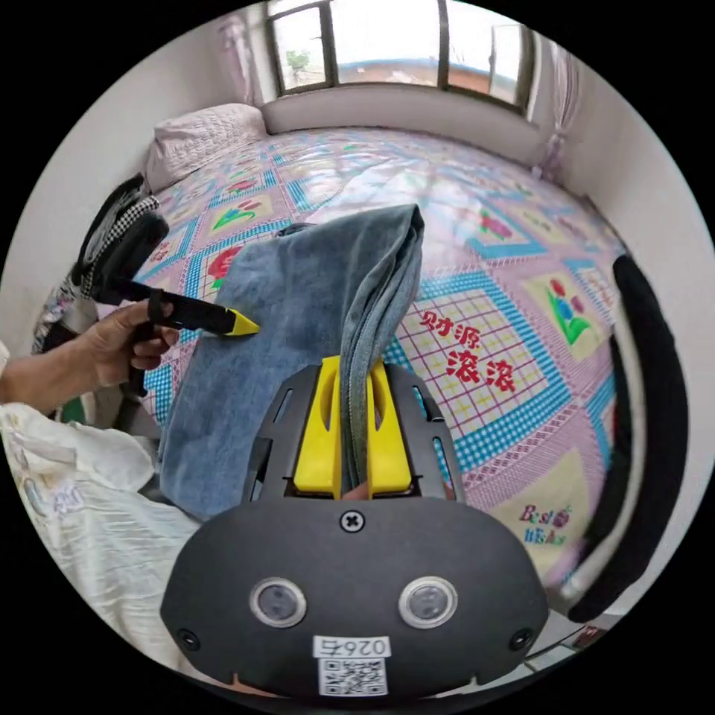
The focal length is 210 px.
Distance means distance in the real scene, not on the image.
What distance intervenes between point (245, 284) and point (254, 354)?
4.02 inches

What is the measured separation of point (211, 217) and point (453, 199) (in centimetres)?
64.5

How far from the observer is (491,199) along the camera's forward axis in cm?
41.7

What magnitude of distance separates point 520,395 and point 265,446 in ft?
0.935

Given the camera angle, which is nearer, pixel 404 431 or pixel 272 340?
pixel 404 431

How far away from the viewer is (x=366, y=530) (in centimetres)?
4.3

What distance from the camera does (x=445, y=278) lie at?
0.290 meters

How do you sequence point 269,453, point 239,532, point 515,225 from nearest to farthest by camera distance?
point 239,532 → point 269,453 → point 515,225

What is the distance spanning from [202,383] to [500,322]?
15.82 inches

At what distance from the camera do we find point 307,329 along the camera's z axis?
0.745 feet

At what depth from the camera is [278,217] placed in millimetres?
375

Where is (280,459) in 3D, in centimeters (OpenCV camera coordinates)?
(-2.7, 3.3, 6.6)

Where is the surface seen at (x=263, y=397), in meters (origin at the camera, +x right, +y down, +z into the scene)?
(-0.100, 0.035, 0.208)

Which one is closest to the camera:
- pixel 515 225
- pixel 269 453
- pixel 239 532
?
pixel 239 532

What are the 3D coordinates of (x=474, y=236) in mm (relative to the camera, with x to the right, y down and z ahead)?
(232, -255, 337)

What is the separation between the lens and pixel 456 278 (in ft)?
0.957

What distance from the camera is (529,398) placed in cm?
21.8

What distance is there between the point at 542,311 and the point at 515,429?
21.8 cm

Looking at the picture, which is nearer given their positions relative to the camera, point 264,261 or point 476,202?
point 264,261

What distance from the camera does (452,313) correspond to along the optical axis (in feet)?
0.873

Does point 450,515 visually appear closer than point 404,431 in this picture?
Yes

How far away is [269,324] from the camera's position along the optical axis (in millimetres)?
234

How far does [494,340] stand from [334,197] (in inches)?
17.89
